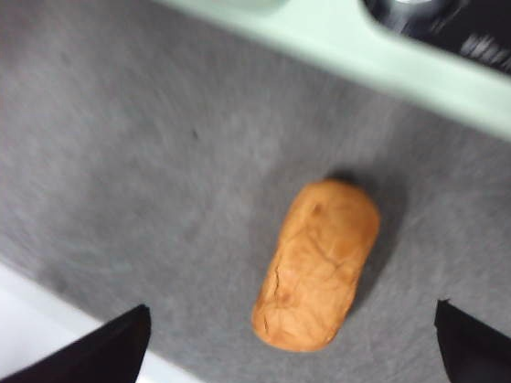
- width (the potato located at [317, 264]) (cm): 4.3
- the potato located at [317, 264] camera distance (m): 0.196
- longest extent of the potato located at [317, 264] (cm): 9.1
